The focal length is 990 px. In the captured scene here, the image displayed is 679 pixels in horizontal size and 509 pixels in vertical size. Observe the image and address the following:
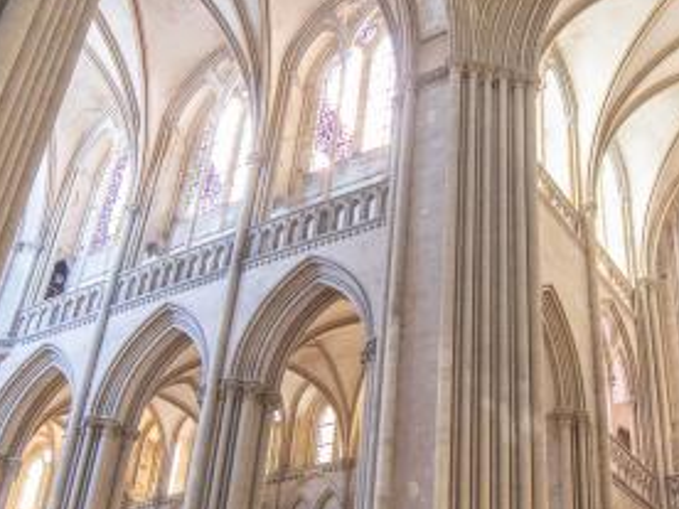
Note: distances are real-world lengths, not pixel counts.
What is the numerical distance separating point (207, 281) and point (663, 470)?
8590 millimetres

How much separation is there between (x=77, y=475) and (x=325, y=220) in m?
5.05

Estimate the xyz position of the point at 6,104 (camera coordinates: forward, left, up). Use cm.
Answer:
(587, 183, 84)

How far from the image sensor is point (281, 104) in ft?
54.4

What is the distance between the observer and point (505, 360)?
11170mm

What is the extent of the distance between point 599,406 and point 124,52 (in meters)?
10.3

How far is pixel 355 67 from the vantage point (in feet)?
54.1

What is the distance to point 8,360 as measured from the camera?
17.5m

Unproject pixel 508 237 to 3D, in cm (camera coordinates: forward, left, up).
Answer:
(1199, -208, 21)

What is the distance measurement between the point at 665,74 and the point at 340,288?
7974mm

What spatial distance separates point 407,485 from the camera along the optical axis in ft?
34.7

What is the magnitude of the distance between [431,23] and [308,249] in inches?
146

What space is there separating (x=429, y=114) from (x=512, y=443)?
16.0 feet

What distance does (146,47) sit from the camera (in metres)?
18.1

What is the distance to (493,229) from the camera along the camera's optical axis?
12043 millimetres

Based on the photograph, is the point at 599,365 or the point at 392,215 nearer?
the point at 392,215

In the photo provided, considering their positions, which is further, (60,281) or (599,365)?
(60,281)

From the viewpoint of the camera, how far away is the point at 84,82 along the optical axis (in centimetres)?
1993

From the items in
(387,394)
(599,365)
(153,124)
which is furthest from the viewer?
(153,124)

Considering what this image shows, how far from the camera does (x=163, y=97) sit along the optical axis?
18.5 meters

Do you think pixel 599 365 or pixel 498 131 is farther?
pixel 599 365

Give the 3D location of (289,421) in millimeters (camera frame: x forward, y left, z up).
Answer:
(19336, 912, -3207)

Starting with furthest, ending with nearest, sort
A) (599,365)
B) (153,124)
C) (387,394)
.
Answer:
(153,124), (599,365), (387,394)
